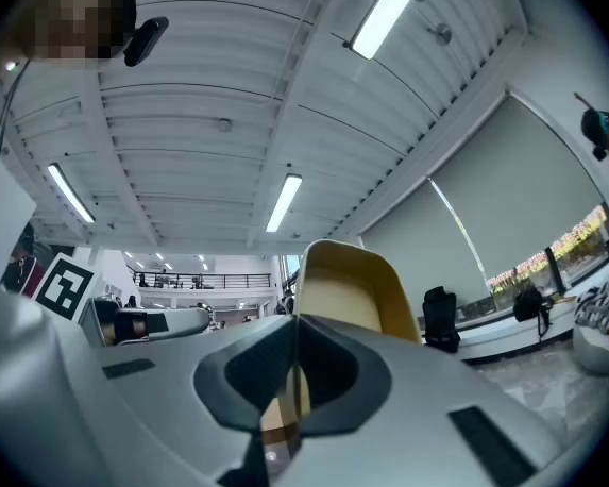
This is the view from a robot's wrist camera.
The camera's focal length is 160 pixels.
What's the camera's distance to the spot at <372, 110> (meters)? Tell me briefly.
1.40 m from the camera.

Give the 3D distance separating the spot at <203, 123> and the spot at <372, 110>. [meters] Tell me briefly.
1.81 m

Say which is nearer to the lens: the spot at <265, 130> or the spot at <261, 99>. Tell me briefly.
Going with the spot at <261, 99>.

